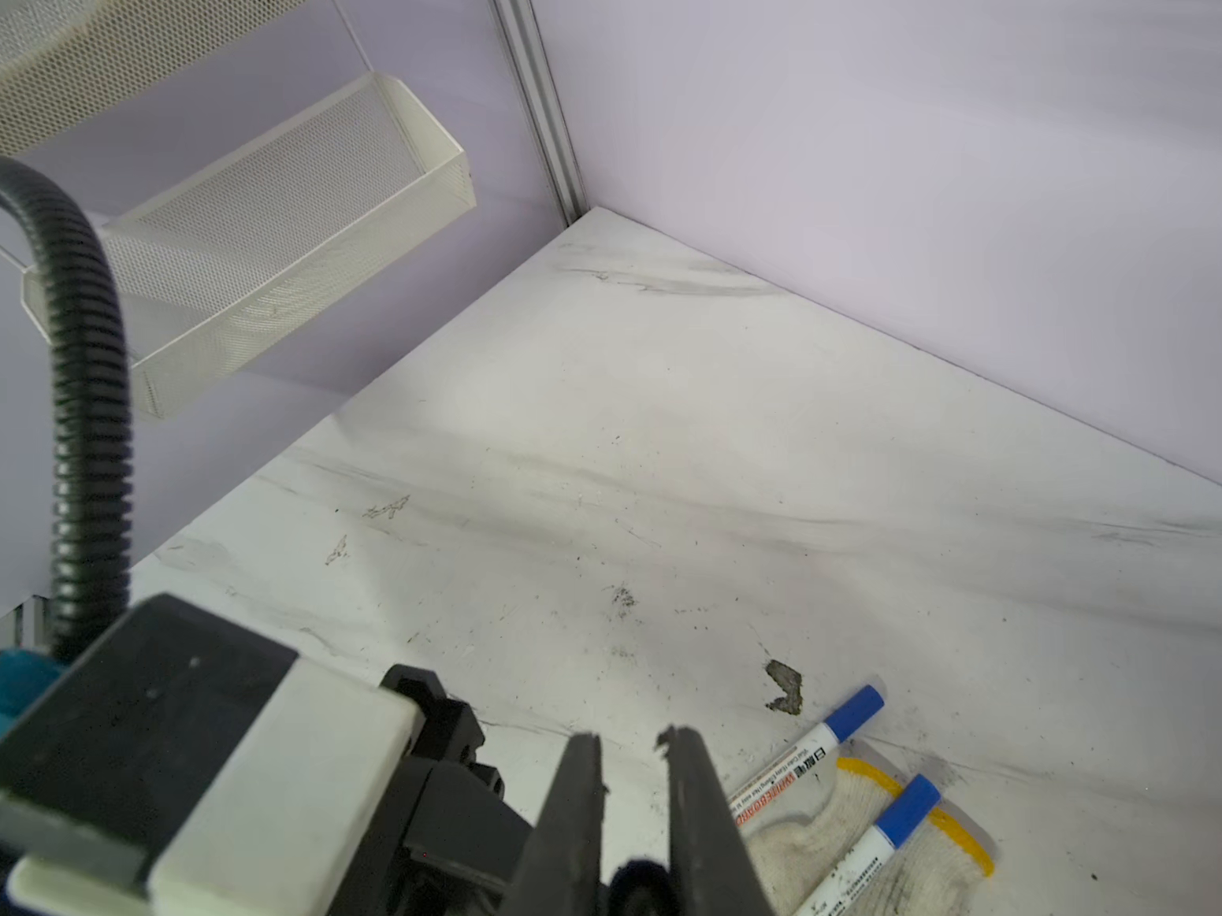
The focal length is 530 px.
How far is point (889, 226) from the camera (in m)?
0.39
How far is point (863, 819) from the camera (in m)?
0.28
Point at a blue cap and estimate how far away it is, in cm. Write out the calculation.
Position in the image: (918, 799)
Opposite edges: (886, 836), (932, 784)
Size in the image = √((932 − 886)² + (836 − 784)²) = 69 px
Physical size ≈ 3.4 cm
Distance = focal length × physical size ÷ size in the image = 530 × 3.4 ÷ 69 = 26.1 cm
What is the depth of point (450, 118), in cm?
57.3
